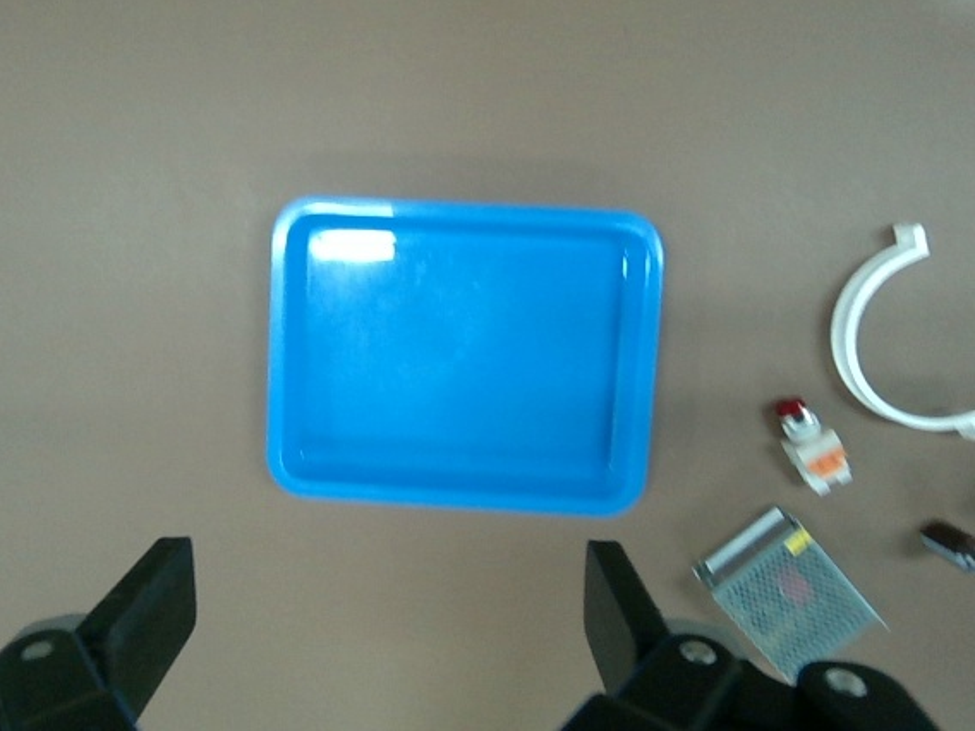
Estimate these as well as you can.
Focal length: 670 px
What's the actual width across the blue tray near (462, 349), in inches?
13.2
